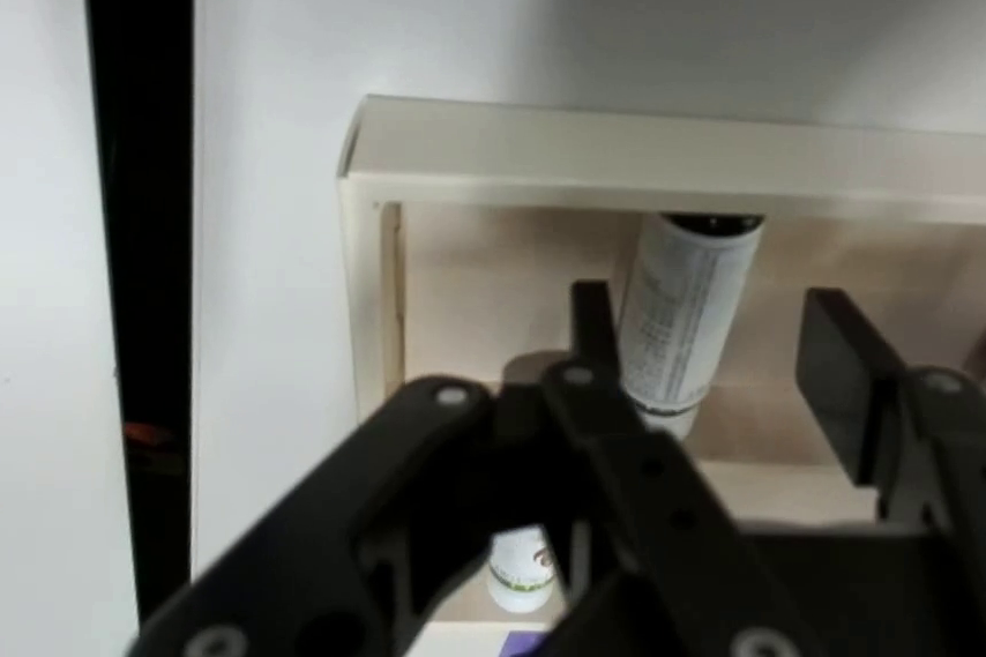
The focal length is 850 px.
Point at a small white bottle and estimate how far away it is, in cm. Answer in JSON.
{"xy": [694, 254], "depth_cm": 16.4}
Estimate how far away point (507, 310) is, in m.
0.206
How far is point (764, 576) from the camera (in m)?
0.078
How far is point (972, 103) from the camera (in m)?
0.173
